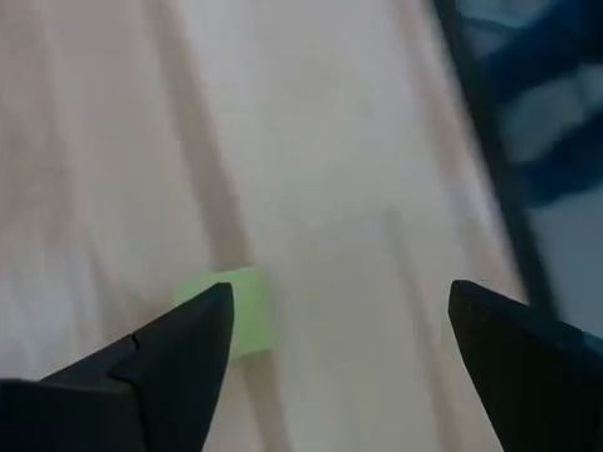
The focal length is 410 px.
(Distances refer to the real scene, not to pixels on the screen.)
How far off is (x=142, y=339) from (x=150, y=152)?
120 mm

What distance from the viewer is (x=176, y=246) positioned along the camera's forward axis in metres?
0.171

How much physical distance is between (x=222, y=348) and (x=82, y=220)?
0.337 feet

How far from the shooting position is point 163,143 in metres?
0.176

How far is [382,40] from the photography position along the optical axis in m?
0.212

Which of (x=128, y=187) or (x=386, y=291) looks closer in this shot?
(x=128, y=187)

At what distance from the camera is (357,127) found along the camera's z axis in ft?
0.660

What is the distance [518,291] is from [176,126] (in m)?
0.188

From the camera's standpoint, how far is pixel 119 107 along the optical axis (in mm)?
174

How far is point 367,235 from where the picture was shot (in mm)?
194

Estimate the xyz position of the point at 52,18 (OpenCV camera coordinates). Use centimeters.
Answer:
(-10.6, -8.8, 17.3)

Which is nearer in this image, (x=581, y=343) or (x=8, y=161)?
(x=581, y=343)

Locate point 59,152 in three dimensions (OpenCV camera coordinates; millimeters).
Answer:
(-98, -30, 165)

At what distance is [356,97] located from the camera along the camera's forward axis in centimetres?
20.3

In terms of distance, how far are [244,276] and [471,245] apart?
122 millimetres

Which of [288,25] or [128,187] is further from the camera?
[288,25]

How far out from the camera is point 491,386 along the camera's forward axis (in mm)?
86
